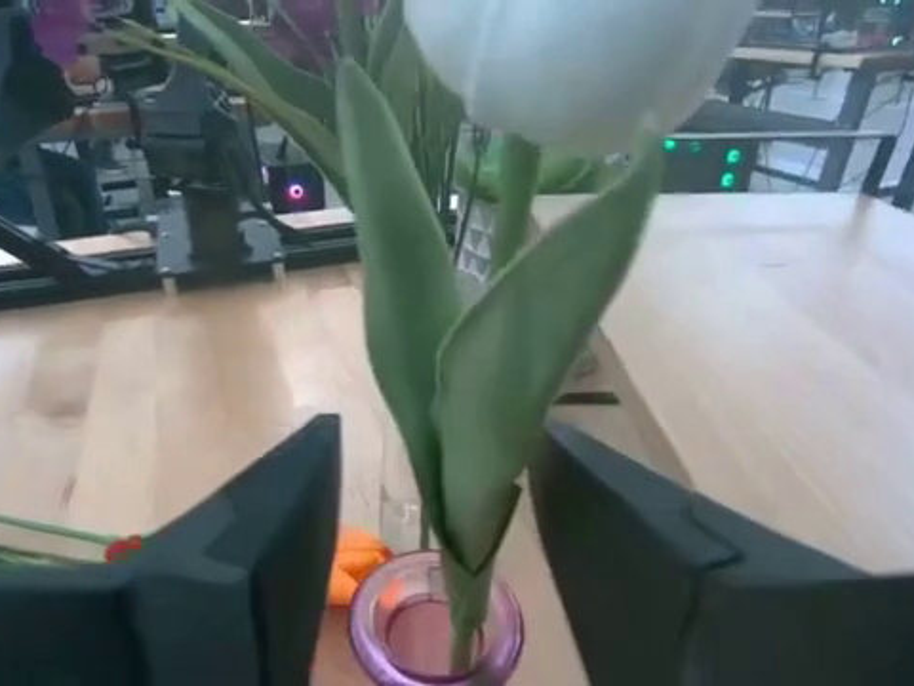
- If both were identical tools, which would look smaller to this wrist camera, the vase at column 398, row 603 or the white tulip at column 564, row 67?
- The vase
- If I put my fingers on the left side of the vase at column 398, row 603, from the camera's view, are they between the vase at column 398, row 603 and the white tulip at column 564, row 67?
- No
